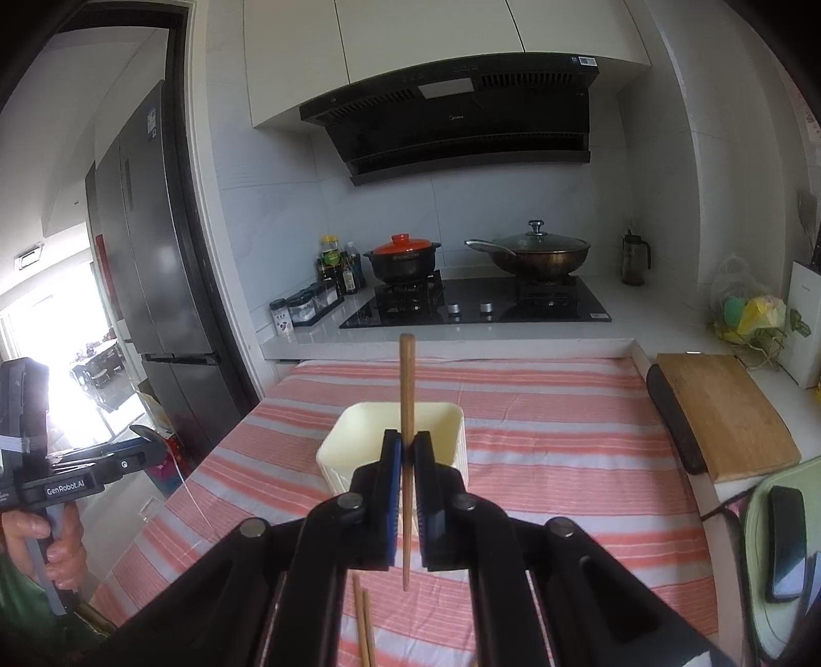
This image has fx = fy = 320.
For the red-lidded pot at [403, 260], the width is 0.205 m.
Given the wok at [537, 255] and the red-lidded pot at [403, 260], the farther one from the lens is the red-lidded pot.
